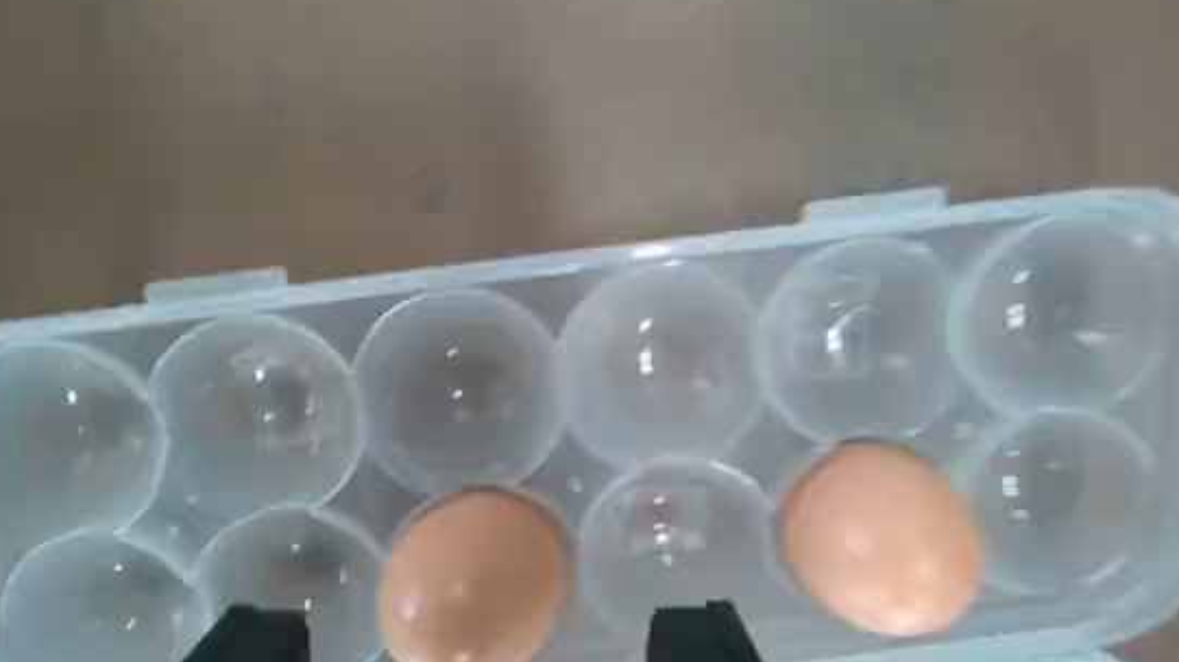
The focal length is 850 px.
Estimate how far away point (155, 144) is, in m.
0.207
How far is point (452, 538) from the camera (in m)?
0.192
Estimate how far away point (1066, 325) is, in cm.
20.8
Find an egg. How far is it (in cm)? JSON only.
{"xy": [883, 536], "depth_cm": 18.9}
